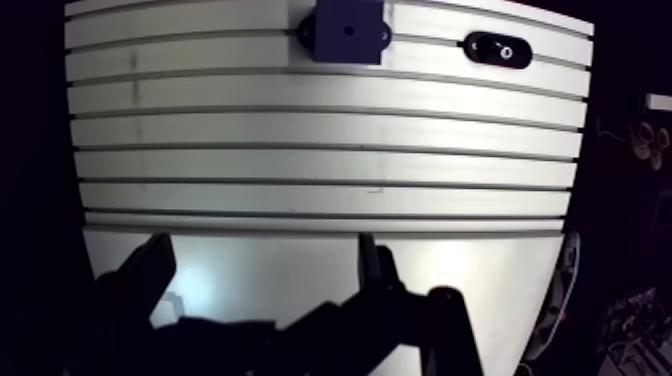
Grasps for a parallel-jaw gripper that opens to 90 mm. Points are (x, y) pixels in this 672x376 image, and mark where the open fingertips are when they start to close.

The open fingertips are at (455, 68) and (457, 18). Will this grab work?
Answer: No

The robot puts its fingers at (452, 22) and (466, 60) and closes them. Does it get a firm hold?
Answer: No

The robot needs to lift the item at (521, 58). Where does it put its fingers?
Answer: [[500, 76], [505, 27]]

